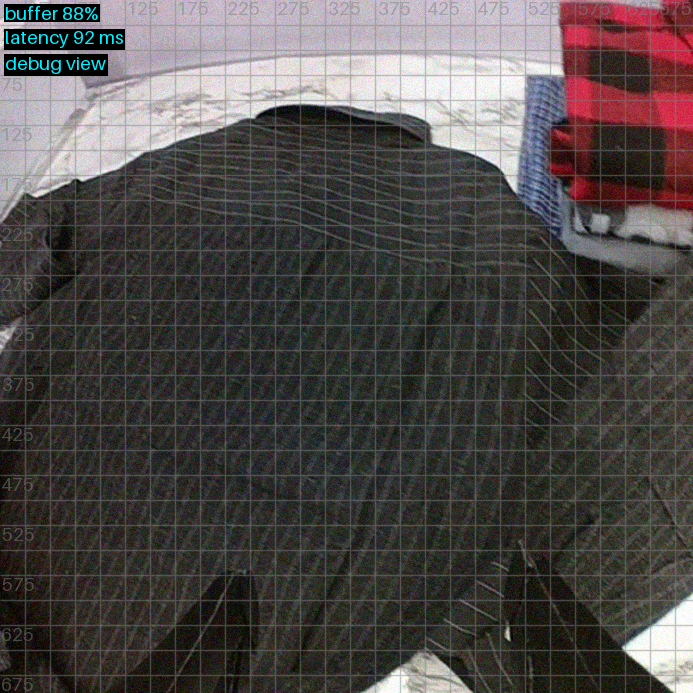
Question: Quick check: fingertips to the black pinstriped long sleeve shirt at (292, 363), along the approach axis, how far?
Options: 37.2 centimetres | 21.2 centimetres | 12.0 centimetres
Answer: 21.2 centimetres

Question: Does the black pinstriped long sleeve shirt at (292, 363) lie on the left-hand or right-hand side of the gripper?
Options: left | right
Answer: left

